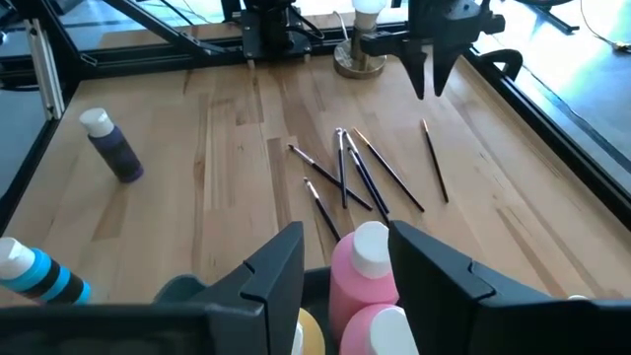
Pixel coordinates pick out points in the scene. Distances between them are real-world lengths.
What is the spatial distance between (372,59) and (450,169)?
0.859ft

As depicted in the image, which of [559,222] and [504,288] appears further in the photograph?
[559,222]

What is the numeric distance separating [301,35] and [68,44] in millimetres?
398

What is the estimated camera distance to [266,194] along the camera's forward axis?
0.406 metres

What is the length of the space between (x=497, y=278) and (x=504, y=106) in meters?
0.548

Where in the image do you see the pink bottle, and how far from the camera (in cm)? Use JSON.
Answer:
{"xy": [364, 265], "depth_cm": 17.7}

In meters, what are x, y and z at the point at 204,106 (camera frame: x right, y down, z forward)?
(-0.193, -0.115, 0.522)

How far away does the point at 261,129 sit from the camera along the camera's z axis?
1.593 feet

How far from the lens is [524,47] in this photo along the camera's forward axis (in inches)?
92.08

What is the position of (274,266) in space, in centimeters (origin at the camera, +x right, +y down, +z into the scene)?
(-1.1, 2.0, 7.1)

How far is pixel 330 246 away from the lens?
36.0 centimetres

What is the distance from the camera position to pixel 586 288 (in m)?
0.329

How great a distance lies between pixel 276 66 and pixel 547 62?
2.376 metres

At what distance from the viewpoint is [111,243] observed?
1.183ft

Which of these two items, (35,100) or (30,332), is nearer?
(30,332)

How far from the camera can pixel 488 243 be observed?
36.3 centimetres

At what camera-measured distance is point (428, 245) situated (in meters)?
0.084

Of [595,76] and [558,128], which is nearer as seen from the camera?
[558,128]
